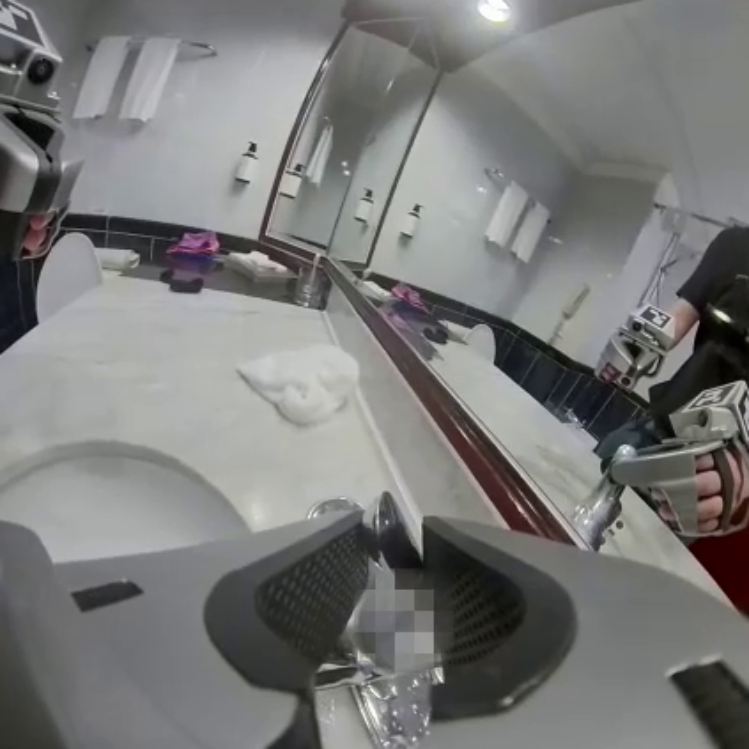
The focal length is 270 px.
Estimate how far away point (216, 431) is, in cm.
26.8
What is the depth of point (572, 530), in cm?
14.6
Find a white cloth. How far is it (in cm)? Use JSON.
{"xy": [308, 385], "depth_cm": 35.2}
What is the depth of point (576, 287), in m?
1.38
